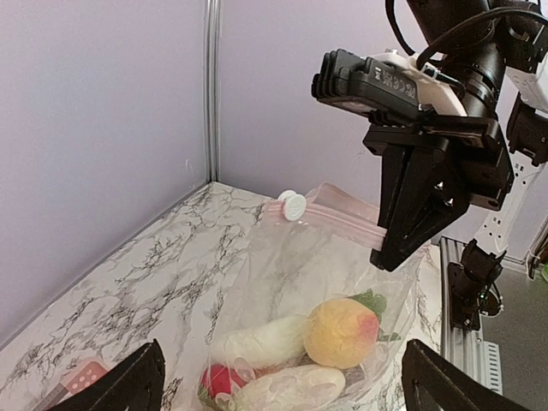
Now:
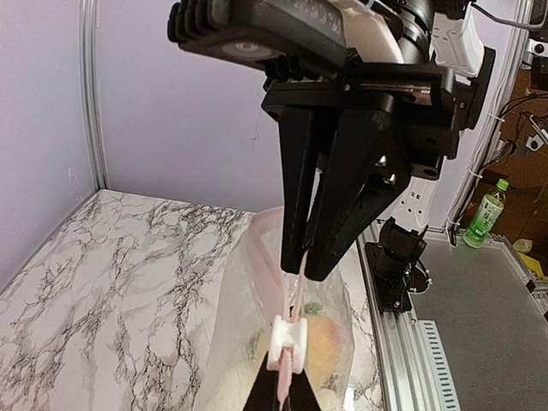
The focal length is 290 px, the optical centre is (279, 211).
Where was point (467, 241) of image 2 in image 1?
[544, 277]
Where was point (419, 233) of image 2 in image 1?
[496, 256]
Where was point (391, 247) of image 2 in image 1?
[471, 267]
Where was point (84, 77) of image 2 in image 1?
[206, 81]
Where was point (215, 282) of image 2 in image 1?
[309, 276]
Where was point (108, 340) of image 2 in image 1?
[205, 308]
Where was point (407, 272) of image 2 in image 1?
[482, 295]
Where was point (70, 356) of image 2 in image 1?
[168, 316]
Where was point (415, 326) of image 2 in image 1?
[480, 346]
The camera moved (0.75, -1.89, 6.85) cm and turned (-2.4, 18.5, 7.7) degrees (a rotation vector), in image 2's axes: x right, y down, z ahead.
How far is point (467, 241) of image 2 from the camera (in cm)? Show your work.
In image 1: (544, 277)
Lens distortion: too large to triangulate
Estimated depth ≈ 71.0 cm
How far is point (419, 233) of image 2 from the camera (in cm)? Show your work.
In image 1: (496, 256)
Lens distortion: too large to triangulate
Estimated depth ≈ 45.9 cm
